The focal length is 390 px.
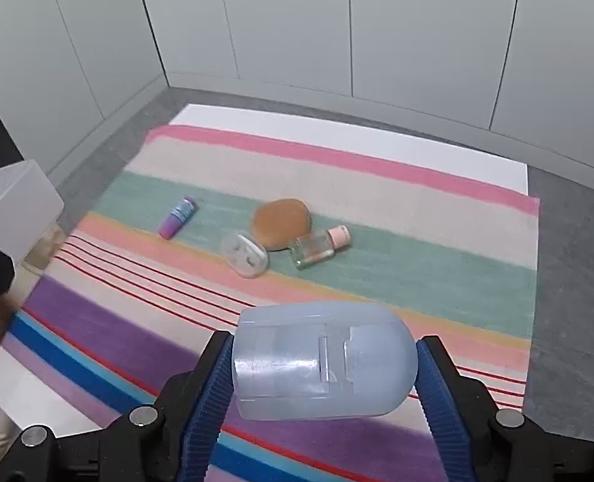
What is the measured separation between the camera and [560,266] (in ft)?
2.77

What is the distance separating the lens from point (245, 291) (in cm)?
38.1

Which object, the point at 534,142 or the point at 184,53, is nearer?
the point at 534,142

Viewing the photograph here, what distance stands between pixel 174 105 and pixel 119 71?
0.943ft

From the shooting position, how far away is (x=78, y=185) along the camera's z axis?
1274 millimetres

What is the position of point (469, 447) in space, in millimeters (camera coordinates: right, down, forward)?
(34, 42, 64)

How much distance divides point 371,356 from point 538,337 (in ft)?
2.80

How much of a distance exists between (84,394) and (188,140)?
0.38 metres

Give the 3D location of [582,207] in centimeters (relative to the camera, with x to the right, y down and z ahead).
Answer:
(87.1, -10.6, 94.8)

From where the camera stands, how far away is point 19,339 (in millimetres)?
367

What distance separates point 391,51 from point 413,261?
2.946 feet

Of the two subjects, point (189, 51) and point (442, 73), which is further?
point (189, 51)

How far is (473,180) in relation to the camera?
17.35 inches

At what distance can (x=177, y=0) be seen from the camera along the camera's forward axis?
1224 mm

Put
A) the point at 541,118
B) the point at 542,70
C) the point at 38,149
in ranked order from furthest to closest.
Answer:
the point at 38,149 → the point at 541,118 → the point at 542,70

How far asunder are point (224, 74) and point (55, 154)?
2.399 feet

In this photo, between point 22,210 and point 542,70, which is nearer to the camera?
point 22,210

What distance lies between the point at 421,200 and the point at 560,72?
31.12 inches

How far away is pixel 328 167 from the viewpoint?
480mm

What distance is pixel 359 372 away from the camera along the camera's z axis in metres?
0.10

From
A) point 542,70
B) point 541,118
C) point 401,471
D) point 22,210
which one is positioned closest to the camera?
point 22,210

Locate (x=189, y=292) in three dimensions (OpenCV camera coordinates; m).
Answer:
(-0.112, 0.053, 0.388)

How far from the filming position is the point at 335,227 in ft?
1.38
